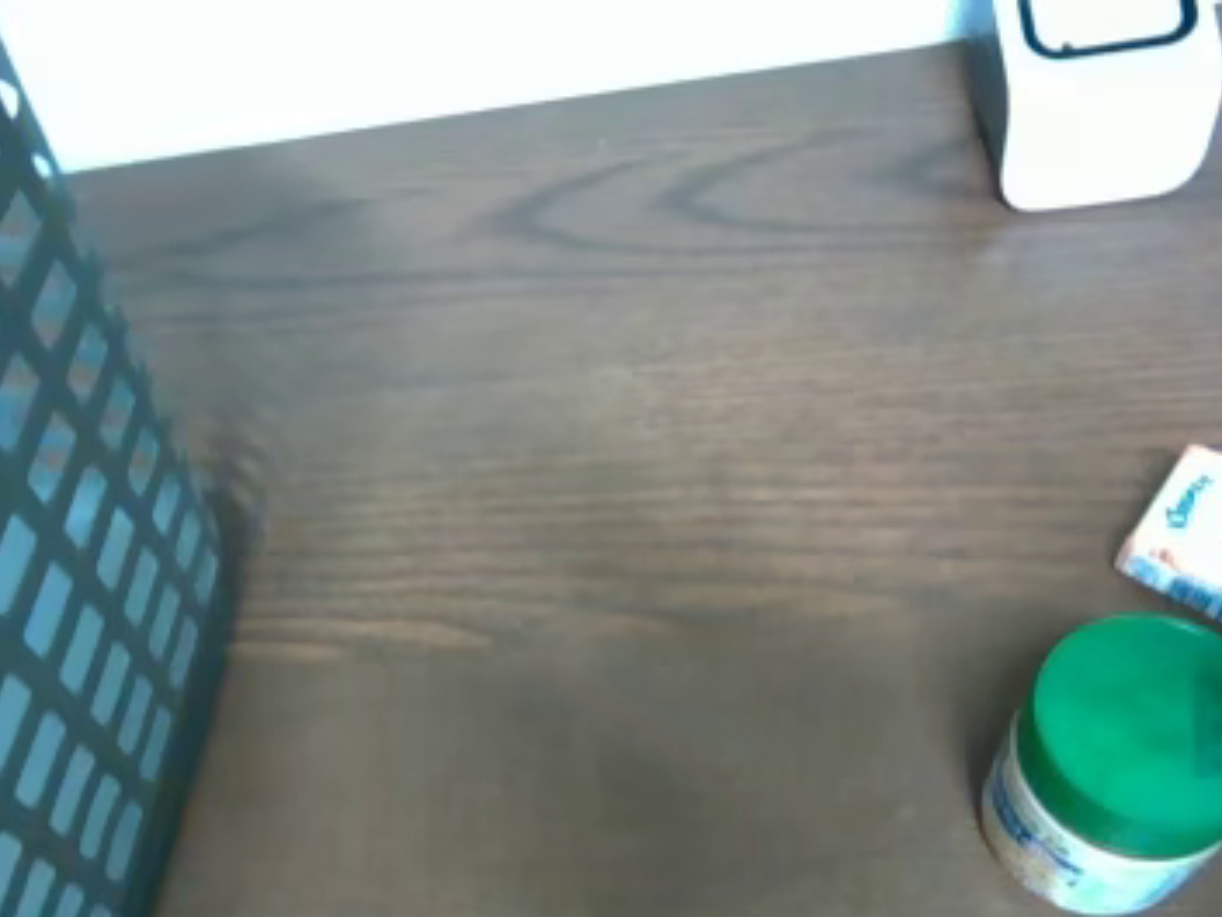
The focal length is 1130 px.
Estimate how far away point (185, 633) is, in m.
0.413
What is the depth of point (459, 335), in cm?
54.1
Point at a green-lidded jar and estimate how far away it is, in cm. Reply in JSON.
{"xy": [1140, 762], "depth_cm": 30.5}
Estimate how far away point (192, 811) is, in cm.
43.8
